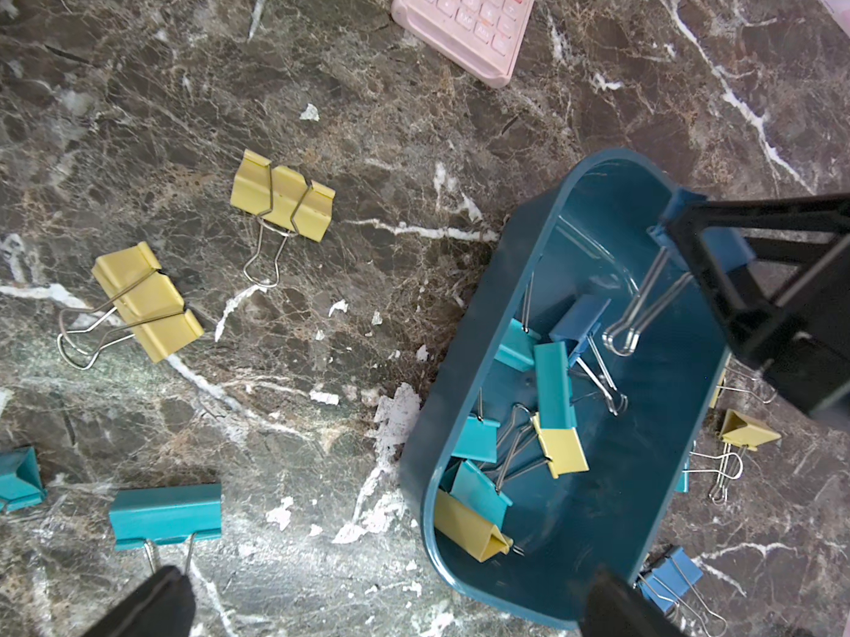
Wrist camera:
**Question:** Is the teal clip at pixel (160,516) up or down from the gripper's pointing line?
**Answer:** down

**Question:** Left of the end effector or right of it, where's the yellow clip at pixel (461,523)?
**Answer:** right

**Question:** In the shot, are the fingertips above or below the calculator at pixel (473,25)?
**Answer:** below

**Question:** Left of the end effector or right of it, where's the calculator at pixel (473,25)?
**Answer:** right

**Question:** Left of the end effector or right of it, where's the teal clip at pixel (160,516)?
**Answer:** left

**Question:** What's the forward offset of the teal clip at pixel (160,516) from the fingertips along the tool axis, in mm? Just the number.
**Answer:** 88

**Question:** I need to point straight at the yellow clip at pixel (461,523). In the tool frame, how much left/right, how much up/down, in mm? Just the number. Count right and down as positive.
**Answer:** 44, 100

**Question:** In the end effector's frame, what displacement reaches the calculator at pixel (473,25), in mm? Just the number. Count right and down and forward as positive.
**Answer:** 52, -141, 231

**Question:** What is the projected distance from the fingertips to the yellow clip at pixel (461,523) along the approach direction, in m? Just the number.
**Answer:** 0.109

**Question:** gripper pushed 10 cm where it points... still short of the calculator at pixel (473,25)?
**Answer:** yep

